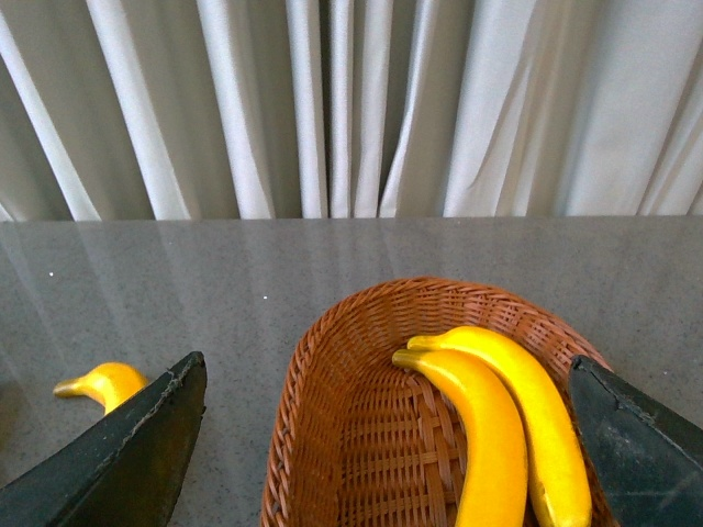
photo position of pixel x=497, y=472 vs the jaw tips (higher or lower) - Lower.
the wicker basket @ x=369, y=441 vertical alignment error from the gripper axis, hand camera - 0.212 metres down.
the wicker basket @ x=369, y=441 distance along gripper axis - 0.146 metres.
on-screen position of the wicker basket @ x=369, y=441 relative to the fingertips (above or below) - Below.
